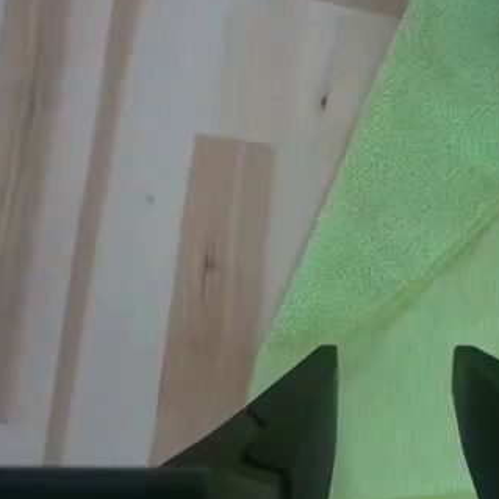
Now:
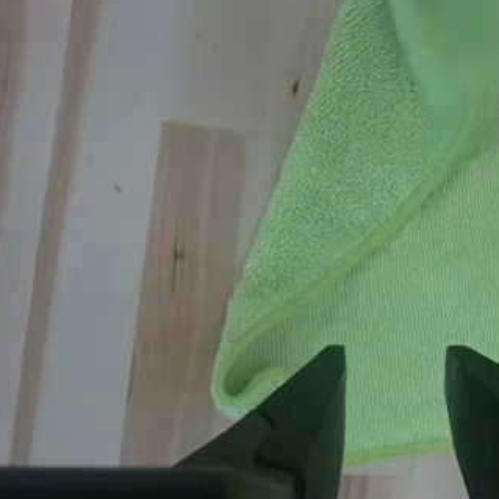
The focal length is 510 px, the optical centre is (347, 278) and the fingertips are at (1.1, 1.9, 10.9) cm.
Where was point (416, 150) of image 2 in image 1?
[450, 210]
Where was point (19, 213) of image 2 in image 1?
[56, 222]
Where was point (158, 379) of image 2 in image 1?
[187, 390]
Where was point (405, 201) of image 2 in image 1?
[436, 259]
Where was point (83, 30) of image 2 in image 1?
[120, 43]
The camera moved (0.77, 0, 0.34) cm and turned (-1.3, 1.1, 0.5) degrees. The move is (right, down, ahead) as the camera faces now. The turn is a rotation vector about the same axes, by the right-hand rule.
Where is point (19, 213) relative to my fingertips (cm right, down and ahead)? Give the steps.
Match in image 1: (56, 222)
Lens distortion: small
Corrected for the turn = (56, 222) rotated by (1.3, -1.1, -0.5) degrees = (42, 212)
Shift in x = 42 - 19 = 23 px
Pixels from centre = 42 - 347 = -305 px
Depth = (focal length * move right - pixels from centre * move ahead) / shift = (510 * 0.77 - (-305) * 0.34) / 23 = (392.7 - (-103.7)) / 23 = 496.4 / 23 = 21.6 cm
Right of the camera ≈ -14.1 cm
Down from the camera ≈ -2.8 cm
From the fingertips = (right, down, depth) - fingertips = (-14.1, -2.8, 21.6) - (1.1, 1.9, 10.9) = (-15.2, -4.7, 10.7) cm
Between the fingers? no
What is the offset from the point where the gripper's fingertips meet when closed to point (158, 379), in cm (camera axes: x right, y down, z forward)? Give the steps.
Match in image 1: (187, 390)
Lens distortion: small
Corrected for the turn = (187, 390) rotated by (1.3, -1.1, -0.5) degrees = (178, 380)
Shift in x = 178 - 158 = 20 px
Pixels from centre = 178 - 347 = -169 px
Depth = (focal length * move right - pixels from centre * move ahead) / shift = (510 * 0.77 - (-169) * 0.34) / 20 = (392.7 - (-57.46)) / 20 = 450.16 / 20 = 22.5 cm
Right of the camera = (x - centre x) * depth / focal length = (158 - 347) * 22.5 / 510 = -8.3 cm
Down from the camera = (y - centre y) * depth / focal length = (379 - 278) * 22.5 / 510 = 4.5 cm
From the fingertips = (right, down, depth) - fingertips = (-8.3, 4.5, 22.5) - (1.1, 1.9, 10.9) = (-9.4, 2.6, 11.6) cm
Between the fingers? no
